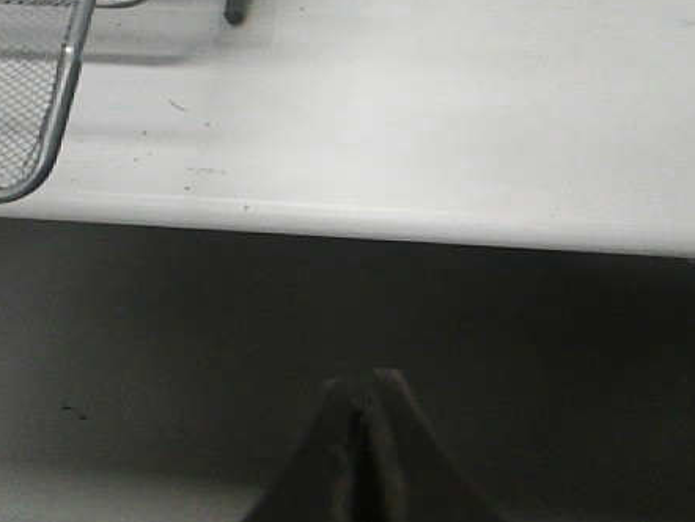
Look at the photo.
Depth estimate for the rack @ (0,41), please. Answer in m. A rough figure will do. around 0.43 m
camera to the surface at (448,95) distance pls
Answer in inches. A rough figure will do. around 15 in
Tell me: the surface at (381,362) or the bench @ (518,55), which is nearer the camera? the bench @ (518,55)
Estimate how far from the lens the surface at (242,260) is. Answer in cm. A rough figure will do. around 115 cm
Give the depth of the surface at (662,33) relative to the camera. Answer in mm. around 398 mm
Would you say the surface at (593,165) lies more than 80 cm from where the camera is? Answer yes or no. no
